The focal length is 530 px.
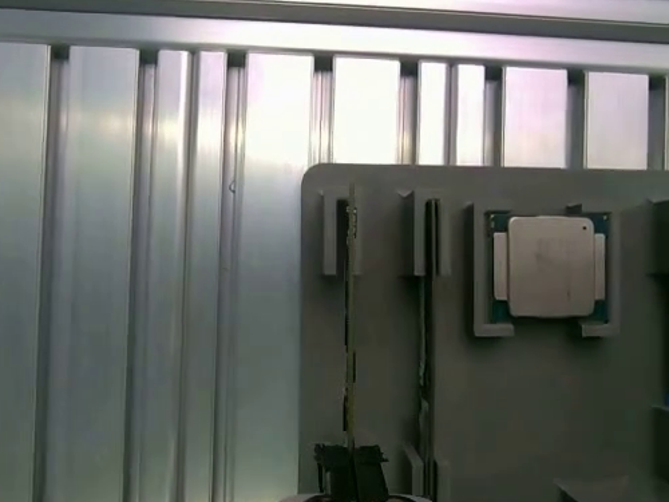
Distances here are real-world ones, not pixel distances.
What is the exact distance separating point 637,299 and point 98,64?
0.877ft

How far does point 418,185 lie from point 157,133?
0.395ft

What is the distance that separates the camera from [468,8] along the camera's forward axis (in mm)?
250

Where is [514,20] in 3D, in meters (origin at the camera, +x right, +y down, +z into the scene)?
(0.085, -0.109, 0.252)

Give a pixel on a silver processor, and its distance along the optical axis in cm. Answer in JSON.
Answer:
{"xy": [549, 267], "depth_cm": 22.4}

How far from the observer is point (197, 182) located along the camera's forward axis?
0.238 metres

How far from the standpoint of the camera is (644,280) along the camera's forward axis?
0.791 feet

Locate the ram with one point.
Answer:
(349, 327)

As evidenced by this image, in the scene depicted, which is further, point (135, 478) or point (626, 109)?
point (626, 109)

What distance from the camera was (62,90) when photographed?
23.8 centimetres

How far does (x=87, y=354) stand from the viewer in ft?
0.756

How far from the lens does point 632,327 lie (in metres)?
0.239

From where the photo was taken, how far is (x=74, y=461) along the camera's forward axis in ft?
0.746

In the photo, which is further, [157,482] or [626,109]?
[626,109]

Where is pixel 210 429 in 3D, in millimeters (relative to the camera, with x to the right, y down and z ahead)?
(-55, 80, 232)

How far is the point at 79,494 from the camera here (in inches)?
8.93

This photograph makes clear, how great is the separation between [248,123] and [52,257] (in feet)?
0.348

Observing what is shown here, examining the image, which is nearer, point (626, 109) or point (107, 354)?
point (107, 354)

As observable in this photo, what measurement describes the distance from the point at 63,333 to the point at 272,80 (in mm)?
148
